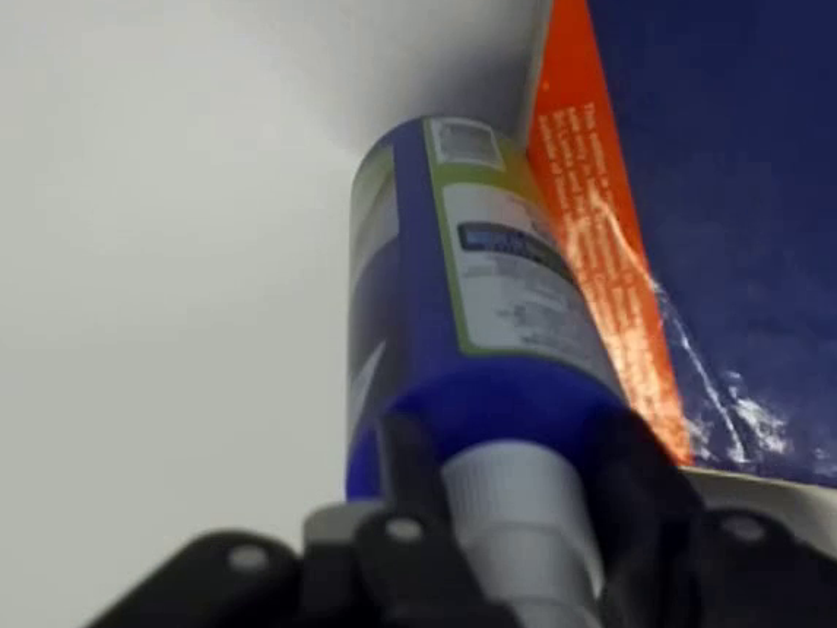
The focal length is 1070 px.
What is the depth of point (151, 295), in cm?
38.2
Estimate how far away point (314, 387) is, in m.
0.387
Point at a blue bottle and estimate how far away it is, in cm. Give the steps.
Location: (475, 343)
Endpoints: (348, 413), (596, 418)
Apparent size = √((596 − 348)² + (418 − 413)²) = 248 px
Actual size ≈ 4.1 cm
Distance = focal length × actual size / apparent size = 1070 × 4.1 / 248 = 17.7 cm
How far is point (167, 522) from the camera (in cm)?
41.7
